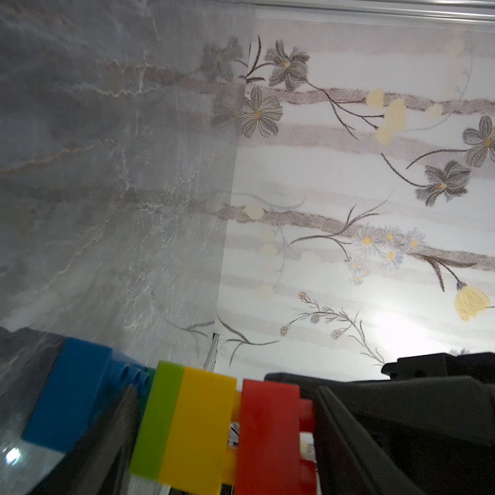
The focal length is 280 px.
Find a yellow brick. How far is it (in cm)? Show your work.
Pixel: (192, 466)
Edge pixels: (171, 426), (227, 439)
Size in the image = sqrt((227 - 171)**2 + (439 - 426)**2) = 57 px
Real size ~ 1.9 cm
Distance from the camera = focal length * real size / size in the image = 280 * 1.9 / 57 = 9.3 cm
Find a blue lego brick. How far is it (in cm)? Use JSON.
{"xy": [93, 370], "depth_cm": 9.9}
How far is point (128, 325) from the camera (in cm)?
16.2
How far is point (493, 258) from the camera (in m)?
0.624
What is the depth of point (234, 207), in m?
0.693
